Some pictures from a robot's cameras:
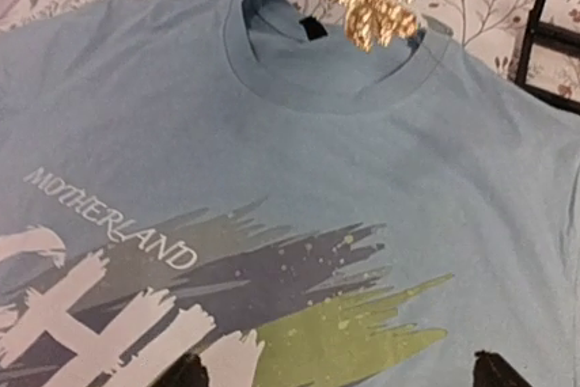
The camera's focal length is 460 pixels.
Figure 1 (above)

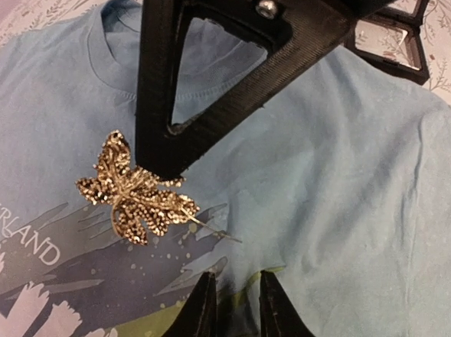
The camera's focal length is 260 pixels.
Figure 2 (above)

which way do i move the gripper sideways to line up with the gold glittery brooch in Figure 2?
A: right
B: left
B
